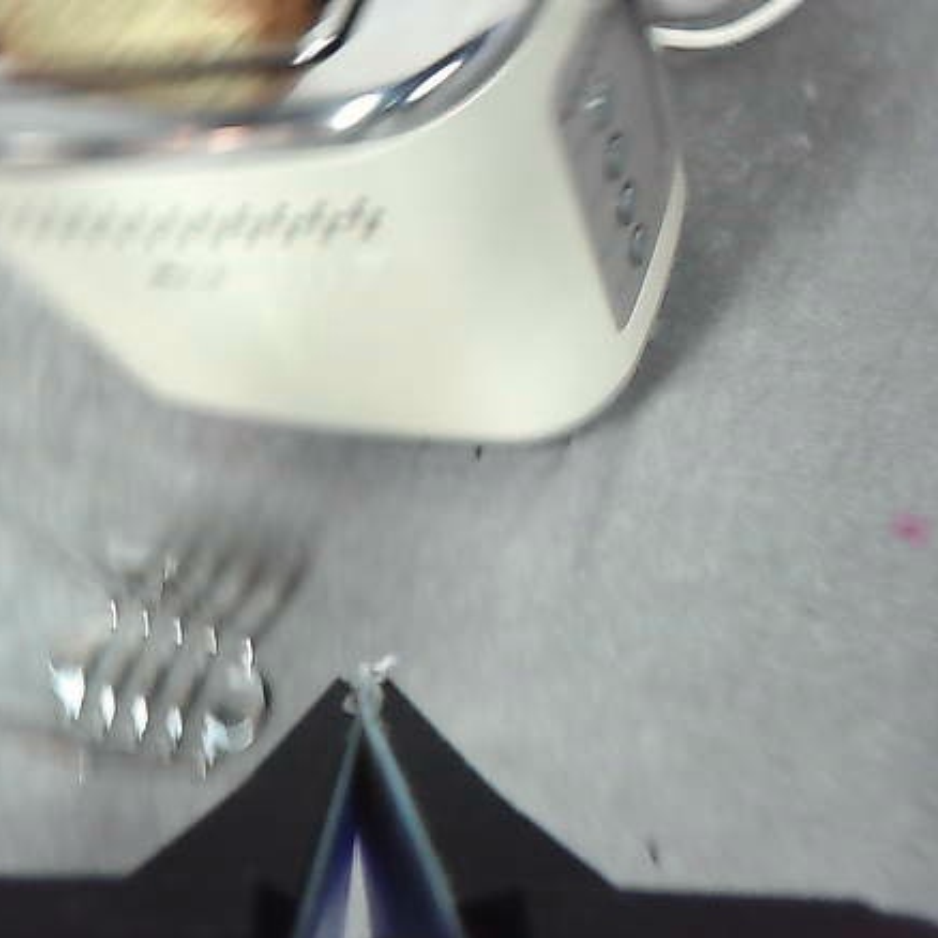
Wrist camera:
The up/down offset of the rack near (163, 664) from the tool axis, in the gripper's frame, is 0.139m down.
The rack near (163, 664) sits 0.297m from the gripper's fingertips.
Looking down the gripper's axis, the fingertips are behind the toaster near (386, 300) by 0.187m.
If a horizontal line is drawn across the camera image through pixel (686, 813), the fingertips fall above it.
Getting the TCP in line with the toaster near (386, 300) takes 0.003m to the right and 0.025m up.
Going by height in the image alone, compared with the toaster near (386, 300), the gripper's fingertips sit lower.
